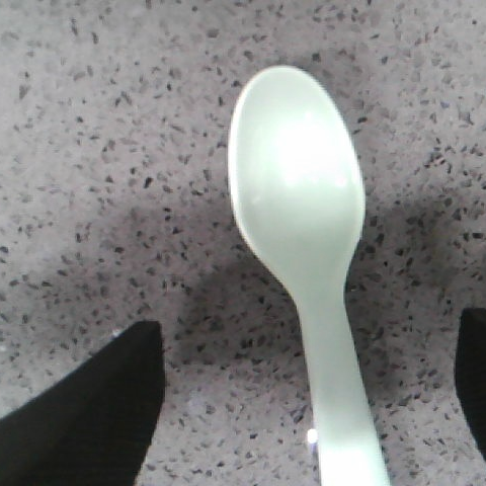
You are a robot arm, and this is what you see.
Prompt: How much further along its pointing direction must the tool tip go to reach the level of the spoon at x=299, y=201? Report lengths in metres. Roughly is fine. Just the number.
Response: 0.02

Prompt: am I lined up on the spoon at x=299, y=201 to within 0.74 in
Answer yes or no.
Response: no

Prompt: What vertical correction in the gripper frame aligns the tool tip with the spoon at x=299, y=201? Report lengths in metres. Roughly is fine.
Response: 0.03 up

